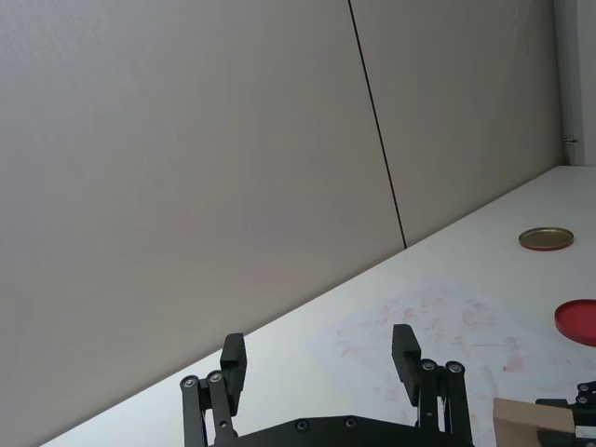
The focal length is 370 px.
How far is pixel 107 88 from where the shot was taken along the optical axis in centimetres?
39.8

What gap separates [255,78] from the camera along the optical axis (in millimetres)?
469

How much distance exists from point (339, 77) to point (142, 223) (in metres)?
0.33

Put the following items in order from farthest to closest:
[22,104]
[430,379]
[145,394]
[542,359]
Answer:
[145,394], [22,104], [542,359], [430,379]

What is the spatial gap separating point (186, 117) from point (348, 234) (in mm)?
285

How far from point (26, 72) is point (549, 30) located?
2.816ft

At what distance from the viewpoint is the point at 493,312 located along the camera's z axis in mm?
406

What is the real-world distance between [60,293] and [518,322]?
1.629 feet

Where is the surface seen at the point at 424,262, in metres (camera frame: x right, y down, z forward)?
(0.188, 0.067, 0.553)

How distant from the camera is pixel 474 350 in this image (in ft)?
1.19

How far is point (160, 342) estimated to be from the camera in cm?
45.9

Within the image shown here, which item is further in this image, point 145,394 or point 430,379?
point 145,394

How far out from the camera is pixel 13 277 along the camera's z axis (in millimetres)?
384

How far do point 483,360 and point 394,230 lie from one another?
0.28 metres

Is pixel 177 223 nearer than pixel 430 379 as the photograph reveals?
No

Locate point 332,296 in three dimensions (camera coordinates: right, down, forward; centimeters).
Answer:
(4.9, 11.5, 53.6)

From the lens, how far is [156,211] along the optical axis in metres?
0.44

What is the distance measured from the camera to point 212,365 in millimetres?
455

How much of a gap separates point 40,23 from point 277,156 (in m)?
0.29

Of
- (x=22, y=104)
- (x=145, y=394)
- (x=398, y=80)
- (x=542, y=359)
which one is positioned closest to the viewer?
(x=542, y=359)

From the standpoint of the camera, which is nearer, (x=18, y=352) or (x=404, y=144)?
(x=18, y=352)

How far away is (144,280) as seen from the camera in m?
0.44

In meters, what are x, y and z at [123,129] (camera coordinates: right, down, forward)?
(-0.198, -0.099, 0.410)
